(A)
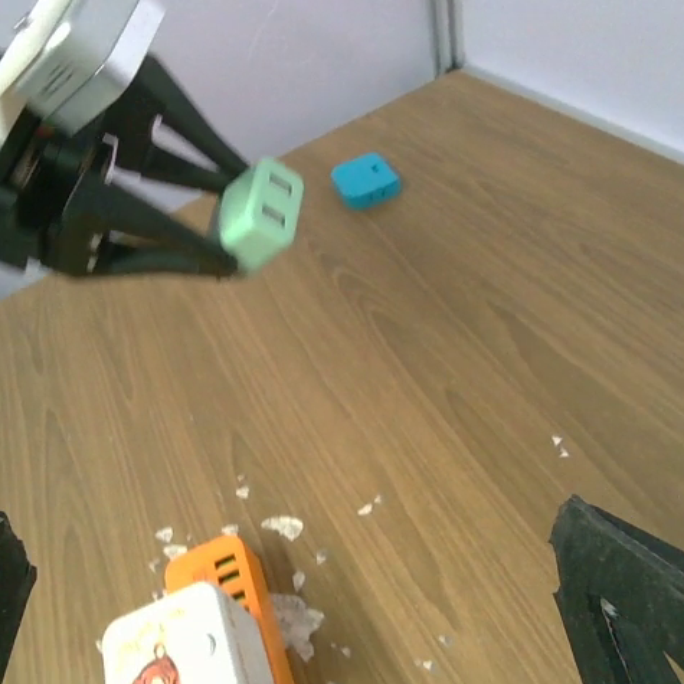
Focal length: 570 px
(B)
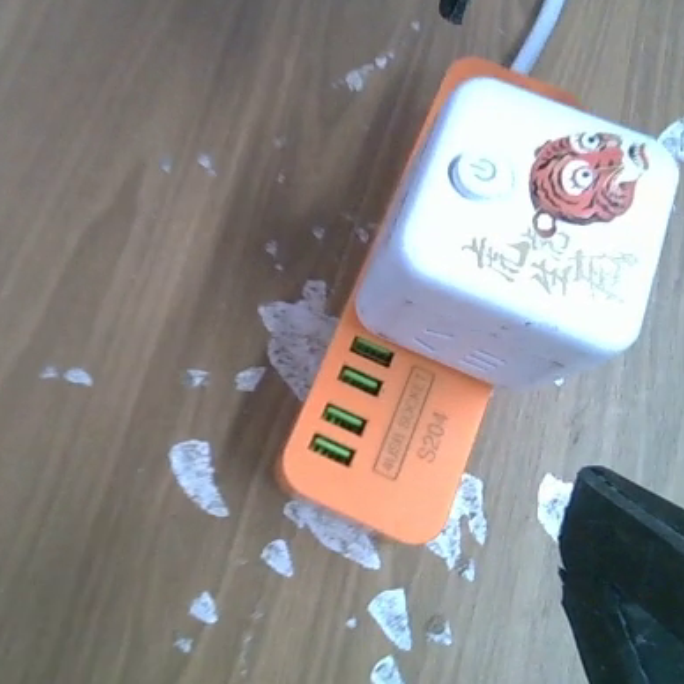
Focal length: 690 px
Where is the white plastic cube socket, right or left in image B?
right
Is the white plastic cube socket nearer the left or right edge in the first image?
left
